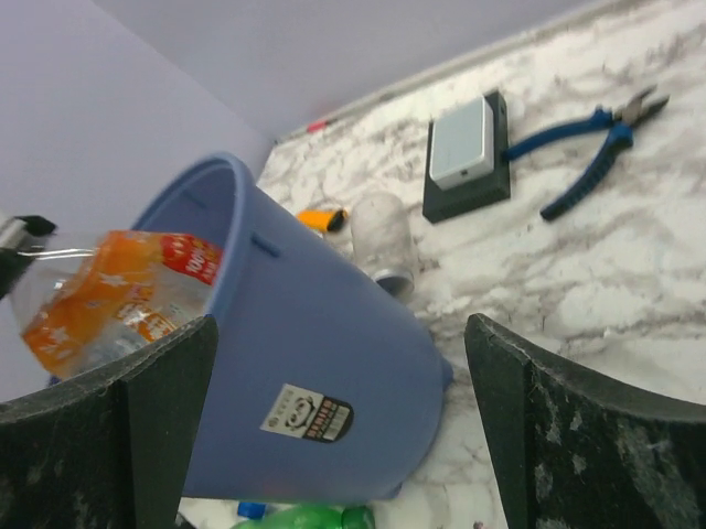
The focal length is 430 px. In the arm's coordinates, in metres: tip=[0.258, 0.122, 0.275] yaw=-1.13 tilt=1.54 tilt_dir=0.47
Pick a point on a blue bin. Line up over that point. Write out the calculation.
Blue bin: pixel (322, 408)
Spot straight below the gripper: (590, 464)
Offset right in the picture ≈ -0.102 m
Offset up in the picture ≈ 0.022 m
Picture right, in the arm's axes = (cos(yaw), sin(yaw)) = (cos(-1.13), sin(-1.13)) = (0.427, -0.904)
Picture up, in the arm's axes = (-sin(yaw), cos(yaw)) = (0.904, 0.427)
Move = offset right · picture right + offset up · picture up = -0.102 · (0.427, -0.904) + 0.022 · (0.904, 0.427) = (-0.024, 0.102) m
New position = tip + move = (0.258, 0.122) + (-0.024, 0.102) = (0.234, 0.224) m
Distance to move = √((-0.024)² + 0.102²) = 0.105 m
Lined up before moving (within 0.02 m)? 0.105 ≥ 0.02, so no
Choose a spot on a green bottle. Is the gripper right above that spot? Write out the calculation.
Green bottle: pixel (310, 513)
Spot straight below the gripper: (590, 464)
Offset right in the picture ≈ -0.245 m
Offset up in the picture ≈ -0.009 m
Picture right, in the arm's axes = (cos(yaw), sin(yaw)) = (cos(-1.13), sin(-1.13)) = (0.427, -0.904)
Picture up, in the arm's axes = (-sin(yaw), cos(yaw)) = (0.904, 0.427)
Move = offset right · picture right + offset up · picture up = -0.245 · (0.427, -0.904) + (-0.009) · (0.904, 0.427) = (-0.113, 0.218) m
New position = tip + move = (0.258, 0.122) + (-0.113, 0.218) = (0.145, 0.340) m
Distance to move = √((-0.113)² + 0.218²) = 0.246 m
Lined up (within 0.02 m)? 0.246 ≥ 0.02, so no
